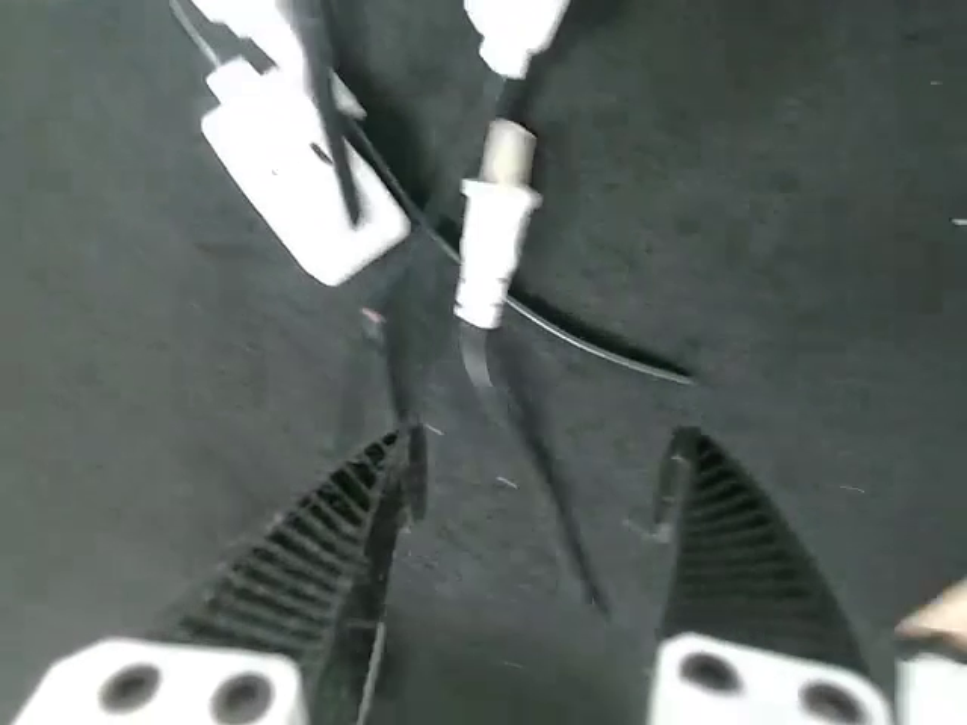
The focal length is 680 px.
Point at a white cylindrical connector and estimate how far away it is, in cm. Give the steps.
Position in the image: (493, 242)
Opposite edges: (460, 316), (523, 129)
Apparent size = √((523 − 460)² + (316 − 129)²) = 197 px
True size ≈ 5.6 cm
Depth = focal length × true size / apparent size = 680 × 5.6 / 197 = 19.3 cm
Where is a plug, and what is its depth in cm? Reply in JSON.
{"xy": [293, 174], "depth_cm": 18.1}
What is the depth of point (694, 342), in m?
0.20
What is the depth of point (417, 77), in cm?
18.3
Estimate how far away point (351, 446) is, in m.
0.24
